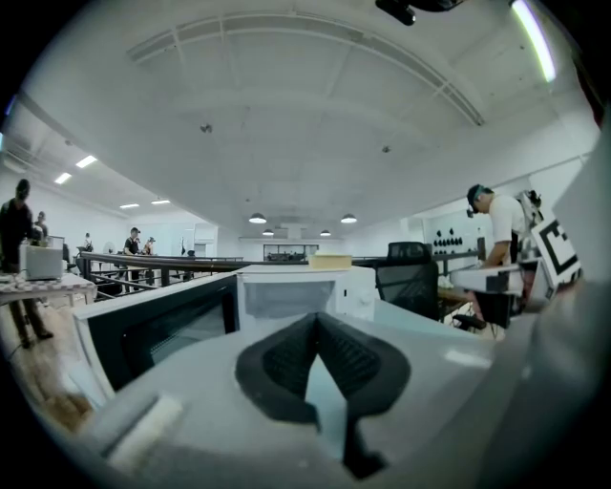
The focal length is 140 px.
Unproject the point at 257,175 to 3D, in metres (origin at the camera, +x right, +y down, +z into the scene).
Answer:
(-1.424, -1.757, 3.461)

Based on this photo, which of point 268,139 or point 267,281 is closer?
point 267,281

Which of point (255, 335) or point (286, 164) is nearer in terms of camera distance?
point (255, 335)

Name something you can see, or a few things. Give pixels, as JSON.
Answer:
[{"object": "open door", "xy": [158, 320]}, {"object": "microwave", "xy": [301, 289]}]

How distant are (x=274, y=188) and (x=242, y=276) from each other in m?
4.13

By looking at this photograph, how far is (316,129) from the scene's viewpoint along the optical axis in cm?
239.9

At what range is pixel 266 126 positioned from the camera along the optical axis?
2.25 meters

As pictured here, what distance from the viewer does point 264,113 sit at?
198.2 centimetres

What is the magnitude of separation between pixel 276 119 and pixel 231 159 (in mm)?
1413

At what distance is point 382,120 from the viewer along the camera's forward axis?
2102 mm

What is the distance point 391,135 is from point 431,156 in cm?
117.8

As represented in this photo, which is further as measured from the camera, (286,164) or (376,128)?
(286,164)

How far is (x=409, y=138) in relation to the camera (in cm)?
233.5

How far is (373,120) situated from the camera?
84.00 inches

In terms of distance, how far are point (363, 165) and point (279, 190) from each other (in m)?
2.46

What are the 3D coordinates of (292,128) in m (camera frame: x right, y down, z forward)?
(-0.366, -2.196, 2.352)

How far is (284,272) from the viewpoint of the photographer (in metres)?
0.45

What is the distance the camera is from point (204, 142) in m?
2.19
